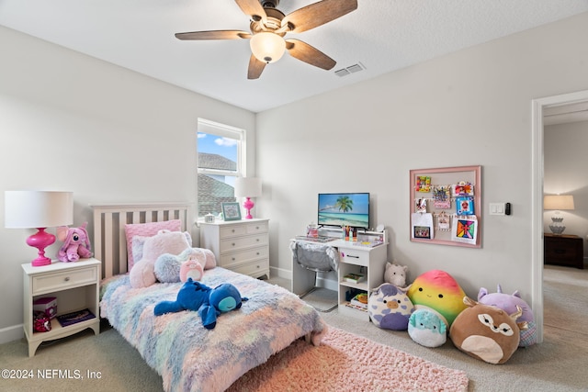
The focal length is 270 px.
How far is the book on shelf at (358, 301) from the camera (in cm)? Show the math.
Opposite edges: (349, 301), (367, 301)
Physical span ≈ 18.5 cm
Apparent span = 367 - 349 = 18 px
Distance = focal length × physical span / apparent span = 270 × 18.5 / 18 = 277.5 cm
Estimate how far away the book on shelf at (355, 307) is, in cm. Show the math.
Opposite edges: (345, 306), (367, 308)
Physical span ≈ 22.6 cm
Apparent span = √((367 - 345)² + (308 - 306)²) = 22 px
Distance = focal length × physical span / apparent span = 270 × 22.6 / 22 = 277.4 cm
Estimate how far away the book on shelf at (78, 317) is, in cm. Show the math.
Opposite edges: (58, 322), (92, 312)
Physical span ≈ 31.4 cm
Apparent span = √((92 - 58)² + (322 - 312)²) = 35 px
Distance = focal length × physical span / apparent span = 270 × 31.4 / 35 = 242.2 cm
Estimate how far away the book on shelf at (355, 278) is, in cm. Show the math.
Opposite edges: (343, 276), (364, 279)
Physical span ≈ 23.2 cm
Apparent span = √((364 - 343)² + (279 - 276)²) = 21 px
Distance = focal length × physical span / apparent span = 270 × 23.2 / 21 = 298.3 cm
